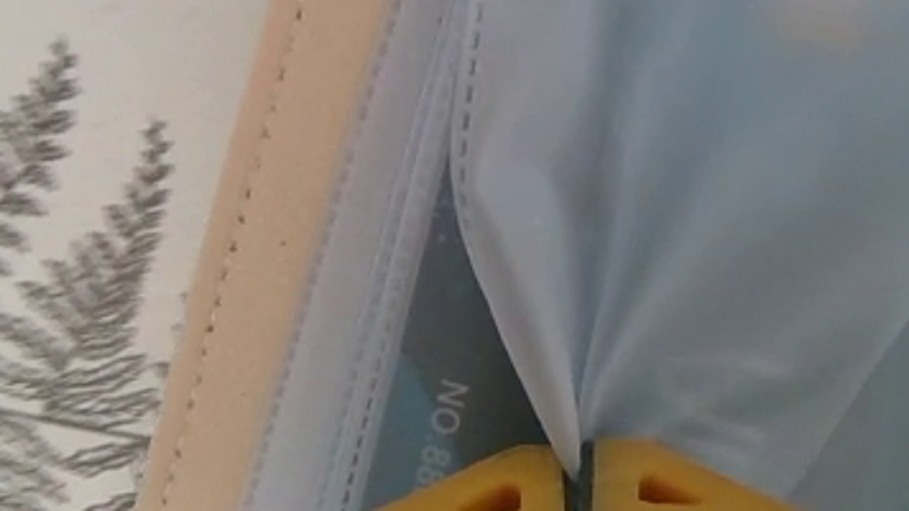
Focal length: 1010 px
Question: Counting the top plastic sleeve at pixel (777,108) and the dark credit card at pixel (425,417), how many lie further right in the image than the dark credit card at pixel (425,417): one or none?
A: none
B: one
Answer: B: one

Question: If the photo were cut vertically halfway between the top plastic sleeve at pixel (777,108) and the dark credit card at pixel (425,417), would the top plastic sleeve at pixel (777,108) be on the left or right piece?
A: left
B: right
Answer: B: right

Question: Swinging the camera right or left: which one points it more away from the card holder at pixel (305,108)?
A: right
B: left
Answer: A: right

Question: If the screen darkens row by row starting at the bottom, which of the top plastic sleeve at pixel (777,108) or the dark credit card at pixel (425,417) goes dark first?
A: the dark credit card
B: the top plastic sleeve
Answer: A: the dark credit card

